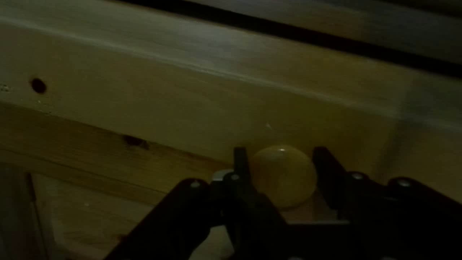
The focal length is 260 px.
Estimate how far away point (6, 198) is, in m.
0.357
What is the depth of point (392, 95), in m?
0.150
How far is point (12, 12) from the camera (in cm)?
16.8
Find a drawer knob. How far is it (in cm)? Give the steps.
Pixel: (283, 178)
Edge pixels: (277, 145), (291, 207)
Apparent size = √((291 - 277)² + (207 - 145)²) = 64 px
True size ≈ 4.1 cm
Depth = focal length × true size / apparent size = 260 × 4.1 / 64 = 16.7 cm
